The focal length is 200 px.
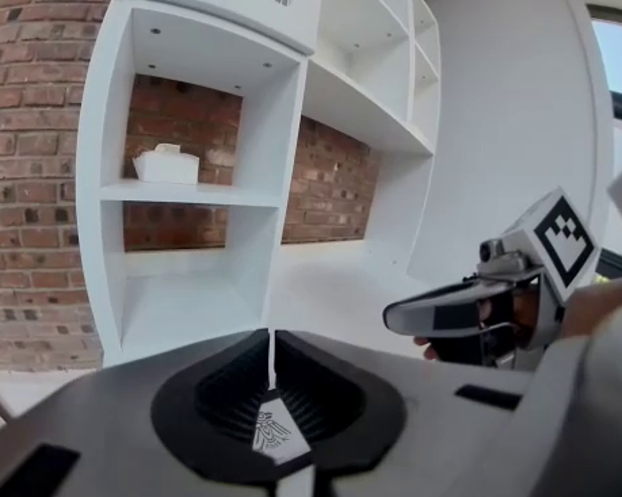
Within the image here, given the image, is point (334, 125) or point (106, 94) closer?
point (106, 94)

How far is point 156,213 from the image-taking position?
437 mm

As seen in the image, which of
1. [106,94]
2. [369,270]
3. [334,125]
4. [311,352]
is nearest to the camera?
[311,352]

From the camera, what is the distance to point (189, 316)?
338mm

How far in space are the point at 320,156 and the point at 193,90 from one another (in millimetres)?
514

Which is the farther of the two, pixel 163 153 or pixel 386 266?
pixel 386 266

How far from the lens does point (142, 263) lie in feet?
1.269

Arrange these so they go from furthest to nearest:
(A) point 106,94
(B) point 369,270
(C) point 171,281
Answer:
(B) point 369,270 → (C) point 171,281 → (A) point 106,94

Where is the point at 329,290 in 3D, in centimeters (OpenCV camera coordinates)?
(5.8, 12.6, 61.7)

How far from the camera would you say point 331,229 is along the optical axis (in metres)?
0.965

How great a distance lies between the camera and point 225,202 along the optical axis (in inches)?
10.24

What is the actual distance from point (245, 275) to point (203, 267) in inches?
6.36

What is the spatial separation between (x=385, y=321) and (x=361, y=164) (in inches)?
36.92

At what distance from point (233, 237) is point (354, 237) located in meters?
0.789

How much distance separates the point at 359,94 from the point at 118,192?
18.77 inches

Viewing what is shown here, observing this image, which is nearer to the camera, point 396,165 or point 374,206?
point 396,165

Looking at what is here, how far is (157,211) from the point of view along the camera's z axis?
17.28 inches

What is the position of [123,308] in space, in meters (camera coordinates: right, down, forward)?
(-0.350, 0.126, 0.287)

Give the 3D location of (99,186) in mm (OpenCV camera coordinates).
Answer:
(-231, -66, 146)

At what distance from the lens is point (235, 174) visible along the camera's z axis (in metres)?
0.448

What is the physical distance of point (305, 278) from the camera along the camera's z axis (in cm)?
65.6

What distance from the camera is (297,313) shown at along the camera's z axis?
47.1 cm

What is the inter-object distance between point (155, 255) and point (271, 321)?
1.051 ft
